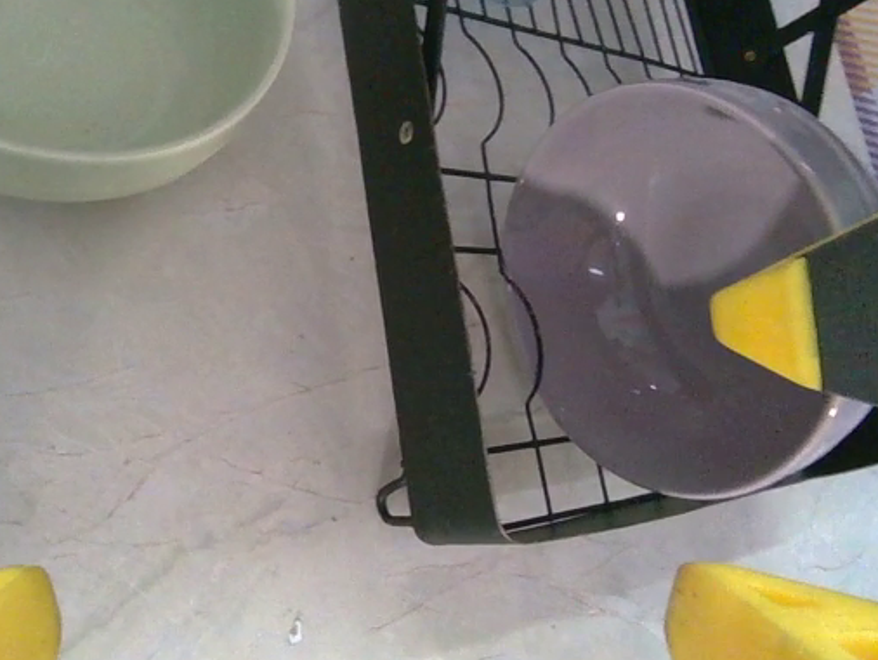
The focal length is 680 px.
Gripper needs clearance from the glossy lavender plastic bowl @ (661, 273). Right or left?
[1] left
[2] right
[1]
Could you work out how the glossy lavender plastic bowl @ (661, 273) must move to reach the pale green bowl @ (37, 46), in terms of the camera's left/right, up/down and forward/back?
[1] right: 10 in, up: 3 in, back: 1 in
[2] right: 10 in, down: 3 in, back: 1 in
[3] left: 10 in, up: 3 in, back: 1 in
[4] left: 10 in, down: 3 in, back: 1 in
[3]
